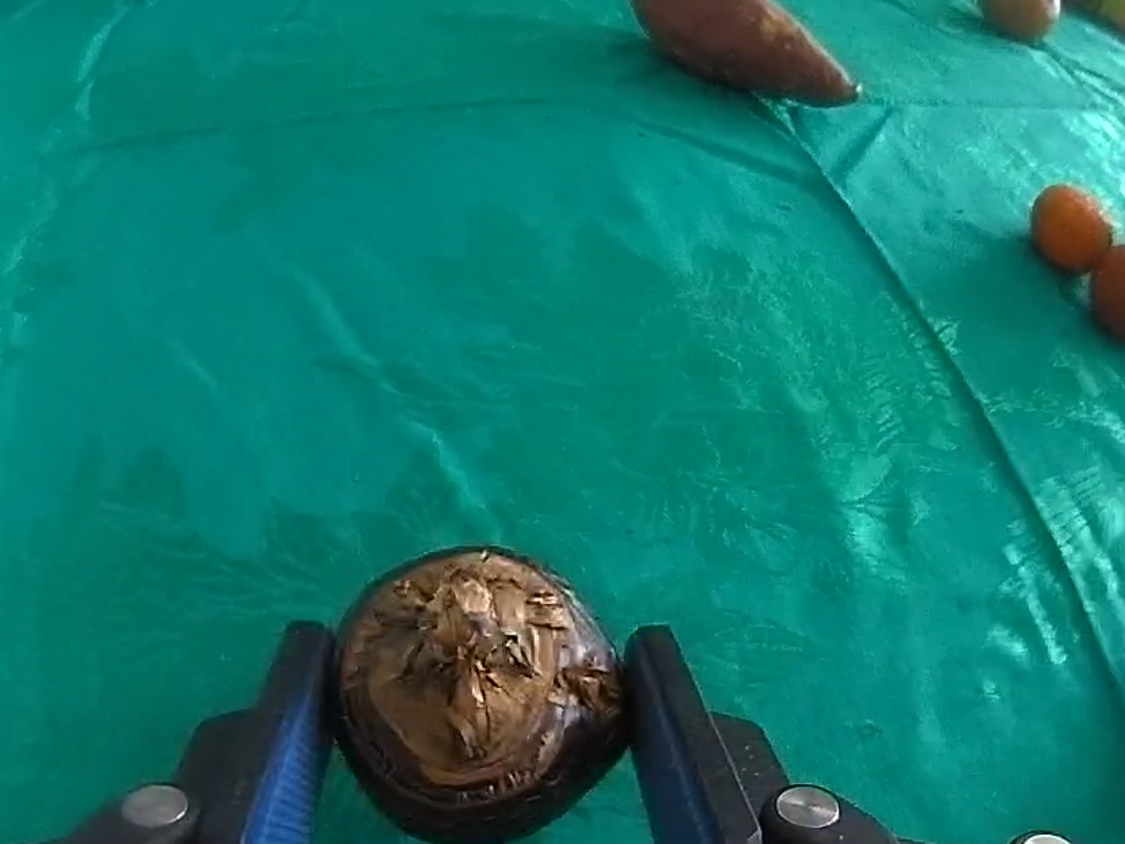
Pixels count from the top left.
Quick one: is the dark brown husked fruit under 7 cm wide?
Yes
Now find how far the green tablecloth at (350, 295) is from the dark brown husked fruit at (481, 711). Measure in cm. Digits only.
12.6
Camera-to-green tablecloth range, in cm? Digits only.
20.0
